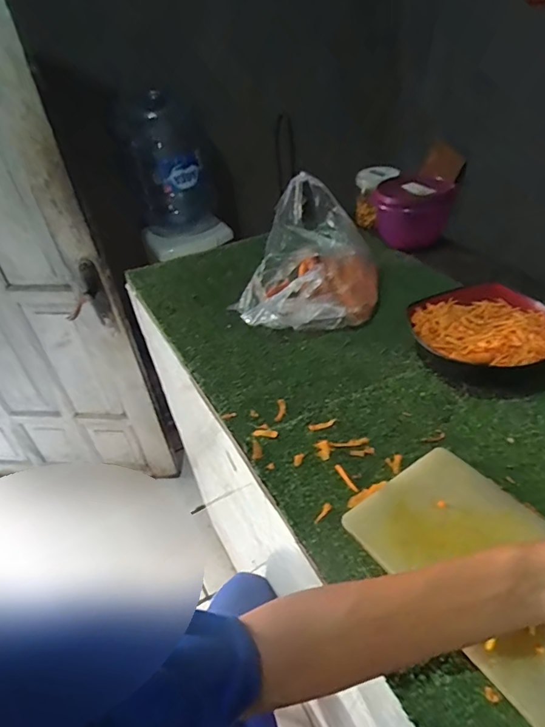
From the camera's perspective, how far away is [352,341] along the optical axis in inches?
27.60

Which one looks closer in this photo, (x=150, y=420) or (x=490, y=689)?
(x=490, y=689)

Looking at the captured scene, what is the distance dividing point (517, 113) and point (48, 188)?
1.414 meters

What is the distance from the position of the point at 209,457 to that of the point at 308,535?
4.092 feet

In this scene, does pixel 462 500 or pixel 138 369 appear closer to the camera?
pixel 462 500

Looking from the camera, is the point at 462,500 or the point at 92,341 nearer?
the point at 462,500

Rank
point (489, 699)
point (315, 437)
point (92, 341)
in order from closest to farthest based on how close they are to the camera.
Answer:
1. point (489, 699)
2. point (315, 437)
3. point (92, 341)

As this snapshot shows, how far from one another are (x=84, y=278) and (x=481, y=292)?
966 millimetres

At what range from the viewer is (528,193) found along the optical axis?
59.21 inches

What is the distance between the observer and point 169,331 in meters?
0.760

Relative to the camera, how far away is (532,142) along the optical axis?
1441 mm

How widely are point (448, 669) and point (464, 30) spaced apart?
7.339 feet

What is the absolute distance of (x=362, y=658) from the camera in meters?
0.303

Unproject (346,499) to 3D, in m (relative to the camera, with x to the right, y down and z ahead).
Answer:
(0.077, 0.141, 0.475)

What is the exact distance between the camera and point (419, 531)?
435 mm

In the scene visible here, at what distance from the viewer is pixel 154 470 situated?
1.826 m

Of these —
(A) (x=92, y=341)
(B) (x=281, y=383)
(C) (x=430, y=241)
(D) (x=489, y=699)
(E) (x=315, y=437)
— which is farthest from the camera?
(A) (x=92, y=341)

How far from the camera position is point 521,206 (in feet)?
5.081

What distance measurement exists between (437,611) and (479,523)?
16.2cm

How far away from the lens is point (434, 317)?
24.53 inches

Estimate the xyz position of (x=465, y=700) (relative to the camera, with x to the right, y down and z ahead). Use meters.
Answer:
(0.141, 0.247, 0.334)

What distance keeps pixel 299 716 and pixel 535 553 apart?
3.761 feet

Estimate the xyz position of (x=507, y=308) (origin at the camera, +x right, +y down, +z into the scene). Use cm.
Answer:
(32.5, -7.6, 63.2)
